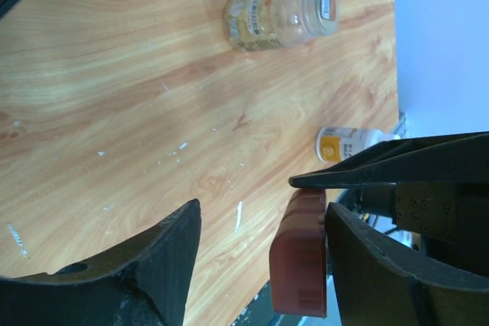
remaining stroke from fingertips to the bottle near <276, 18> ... 17.9 centimetres.
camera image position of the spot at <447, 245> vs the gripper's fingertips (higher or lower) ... Lower.
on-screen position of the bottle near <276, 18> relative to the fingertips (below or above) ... Above.
